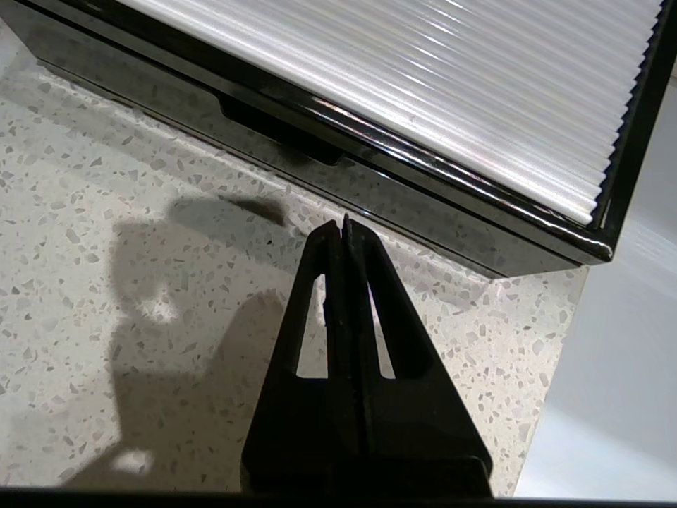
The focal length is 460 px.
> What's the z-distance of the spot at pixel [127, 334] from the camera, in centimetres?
Its depth is about 18.1 cm.
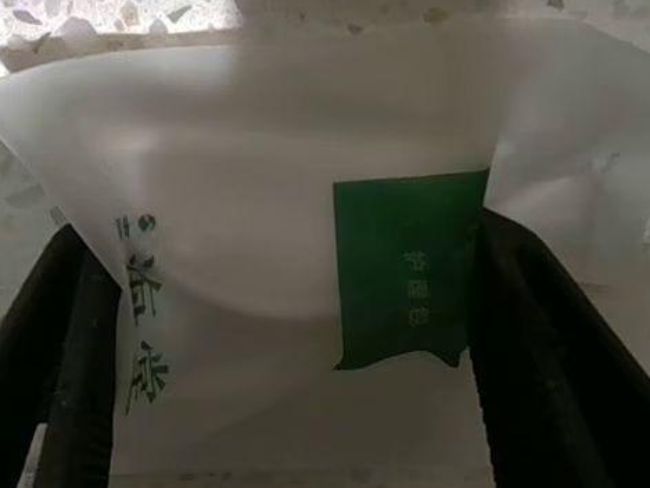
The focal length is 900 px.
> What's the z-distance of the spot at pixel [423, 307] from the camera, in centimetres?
Its depth is about 13.8 cm.
